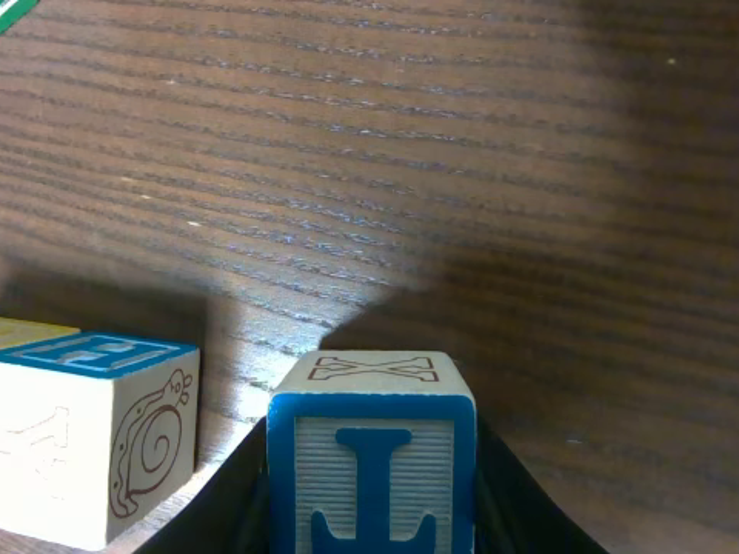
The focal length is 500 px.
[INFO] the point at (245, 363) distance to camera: 10.9cm
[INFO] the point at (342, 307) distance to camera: 10.4cm
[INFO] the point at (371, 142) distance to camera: 10.1cm
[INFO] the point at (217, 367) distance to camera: 11.0cm
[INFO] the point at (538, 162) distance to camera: 9.5cm
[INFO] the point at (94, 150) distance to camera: 11.4cm
